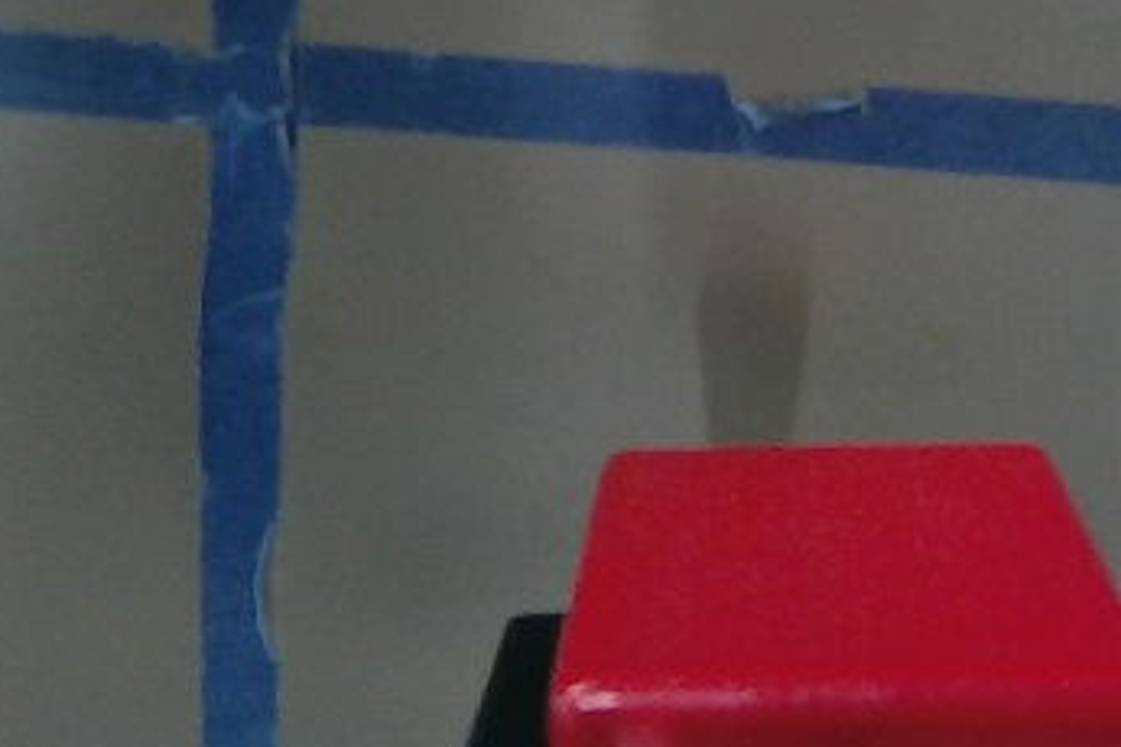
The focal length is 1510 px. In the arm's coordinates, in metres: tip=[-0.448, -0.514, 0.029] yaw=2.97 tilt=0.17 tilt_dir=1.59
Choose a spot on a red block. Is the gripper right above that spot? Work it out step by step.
Red block: at (859, 690)
Going straight down, the gripper lands at: (830, 692)
Offset right in the image ≈ 0.000 m
Offset up in the image ≈ 0.020 m
Image right, in the arm's axes = (cos(yaw), sin(yaw)) = (cos(2.97), sin(2.97)) = (-0.985, 0.171)
Image up, in the arm's axes = (-sin(yaw), cos(yaw)) = (-0.171, -0.985)
Move = offset right × image right + offset up × image up = 0.000 × (-0.985, 0.171) + 0.020 × (-0.171, -0.985) = (-0.003, -0.020) m
Goal = tip + move = (-0.448, -0.514) + (-0.003, -0.020) = (-0.451, -0.534) m
Length of the move = √((-0.003)² + (-0.020)²) = 0.02022 m
Lined up (within 0.02 m)? 0.02022 ≥ 0.02, so no
